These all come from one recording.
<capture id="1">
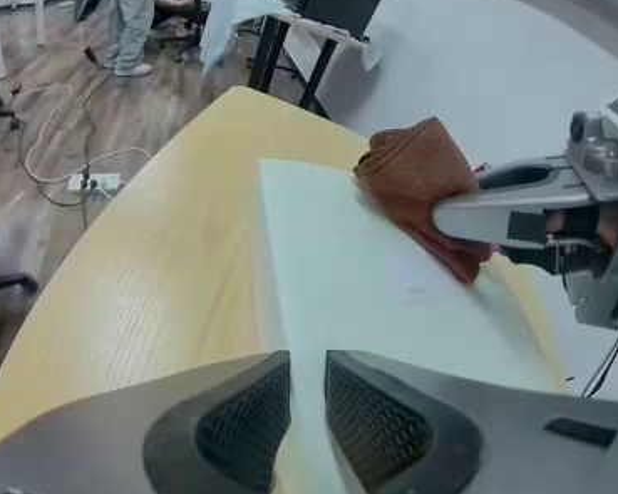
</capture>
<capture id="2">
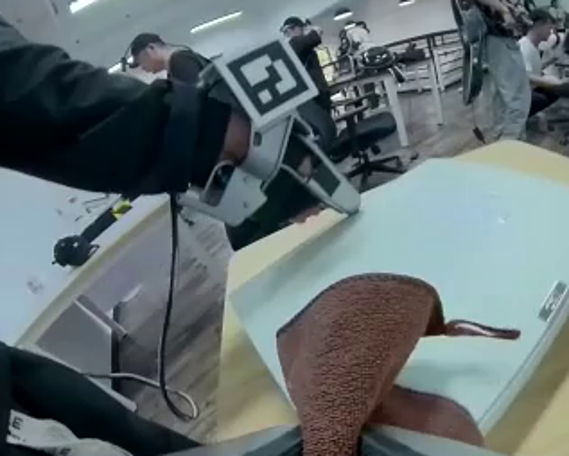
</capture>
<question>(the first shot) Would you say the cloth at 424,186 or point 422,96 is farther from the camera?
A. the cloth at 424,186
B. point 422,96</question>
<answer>B. point 422,96</answer>
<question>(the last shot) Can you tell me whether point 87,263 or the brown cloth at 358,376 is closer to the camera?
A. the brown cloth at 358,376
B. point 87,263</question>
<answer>A. the brown cloth at 358,376</answer>
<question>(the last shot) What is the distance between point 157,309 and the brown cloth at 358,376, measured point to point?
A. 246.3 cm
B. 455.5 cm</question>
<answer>A. 246.3 cm</answer>
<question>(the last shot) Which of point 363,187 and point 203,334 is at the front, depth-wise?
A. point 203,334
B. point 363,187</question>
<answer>A. point 203,334</answer>
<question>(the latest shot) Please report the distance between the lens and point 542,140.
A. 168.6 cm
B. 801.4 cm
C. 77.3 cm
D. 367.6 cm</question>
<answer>A. 168.6 cm</answer>
